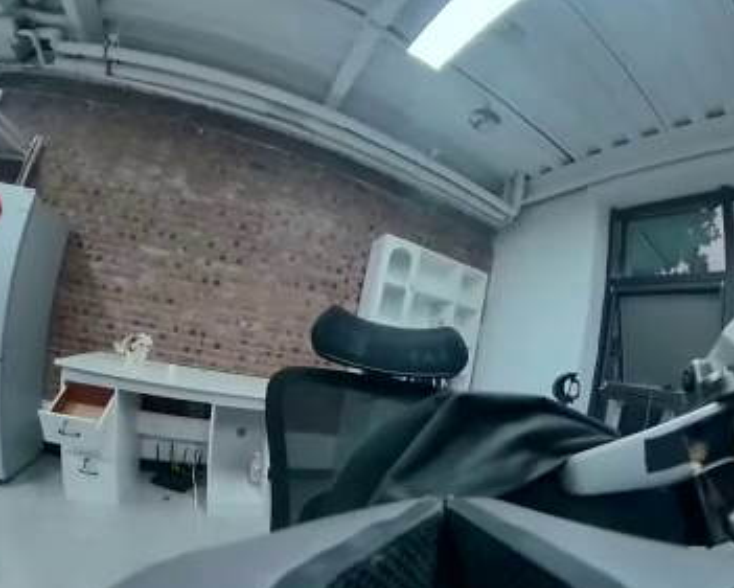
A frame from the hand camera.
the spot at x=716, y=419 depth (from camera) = 3.6 inches
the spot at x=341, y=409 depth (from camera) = 28.5 inches
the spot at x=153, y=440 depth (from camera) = 70.2 inches
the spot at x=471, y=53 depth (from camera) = 63.4 inches
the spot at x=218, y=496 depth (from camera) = 60.2 inches
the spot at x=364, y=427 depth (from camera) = 28.0 inches
